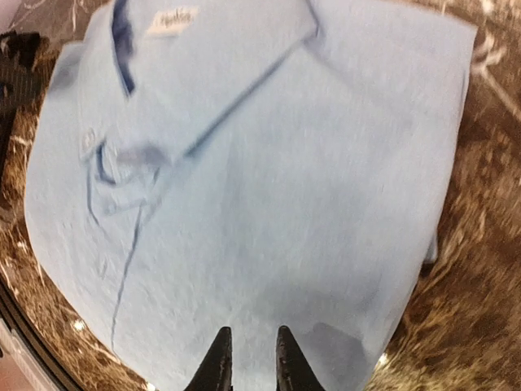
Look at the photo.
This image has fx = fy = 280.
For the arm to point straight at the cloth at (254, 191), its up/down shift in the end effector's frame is 3.5 cm up.
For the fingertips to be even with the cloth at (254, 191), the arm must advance 5.4 cm.
